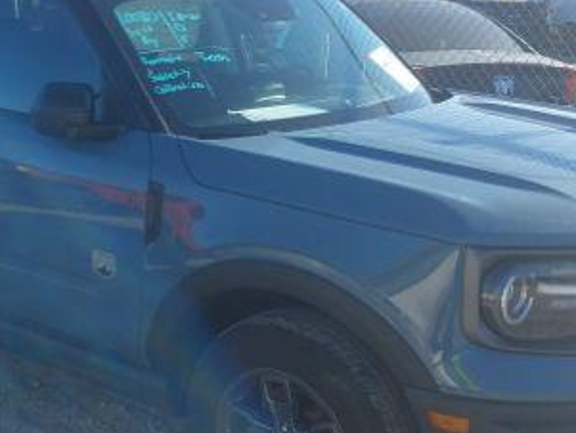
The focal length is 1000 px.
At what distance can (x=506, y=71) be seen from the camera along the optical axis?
22.6 ft

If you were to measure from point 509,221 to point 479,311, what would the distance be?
263mm

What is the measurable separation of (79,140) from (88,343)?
2.45ft

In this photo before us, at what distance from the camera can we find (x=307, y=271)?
2.95 m

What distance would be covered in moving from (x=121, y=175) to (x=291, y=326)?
2.62 ft

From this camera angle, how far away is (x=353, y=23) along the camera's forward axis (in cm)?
447

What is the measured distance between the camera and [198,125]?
11.1 ft

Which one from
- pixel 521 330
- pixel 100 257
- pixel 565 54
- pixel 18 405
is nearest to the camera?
pixel 521 330

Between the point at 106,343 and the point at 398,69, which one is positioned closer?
the point at 106,343

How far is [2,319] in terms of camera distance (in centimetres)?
388

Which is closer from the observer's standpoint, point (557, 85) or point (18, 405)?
point (18, 405)

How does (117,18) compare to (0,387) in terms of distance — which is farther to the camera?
(0,387)

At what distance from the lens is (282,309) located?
314 cm

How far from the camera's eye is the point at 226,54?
3.80 metres

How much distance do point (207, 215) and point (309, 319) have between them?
460 mm

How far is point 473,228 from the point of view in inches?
108

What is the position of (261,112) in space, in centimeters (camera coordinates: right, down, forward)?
(-10, -37, 361)

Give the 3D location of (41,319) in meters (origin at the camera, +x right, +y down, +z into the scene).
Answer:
(-0.93, 0.38, 3.73)

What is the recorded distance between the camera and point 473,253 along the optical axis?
2724 mm

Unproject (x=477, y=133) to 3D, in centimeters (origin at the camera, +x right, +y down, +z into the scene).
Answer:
(68, -30, 363)

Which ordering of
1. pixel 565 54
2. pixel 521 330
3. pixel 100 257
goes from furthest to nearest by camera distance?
1. pixel 565 54
2. pixel 100 257
3. pixel 521 330

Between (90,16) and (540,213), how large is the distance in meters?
1.74

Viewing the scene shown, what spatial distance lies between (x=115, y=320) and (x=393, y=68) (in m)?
1.69
